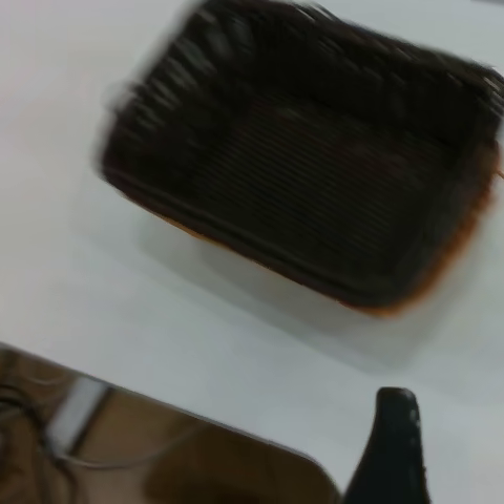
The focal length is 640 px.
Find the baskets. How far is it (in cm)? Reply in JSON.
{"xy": [306, 169], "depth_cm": 63.4}
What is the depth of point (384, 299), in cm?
45.0
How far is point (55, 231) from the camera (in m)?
0.655
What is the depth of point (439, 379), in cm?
54.1
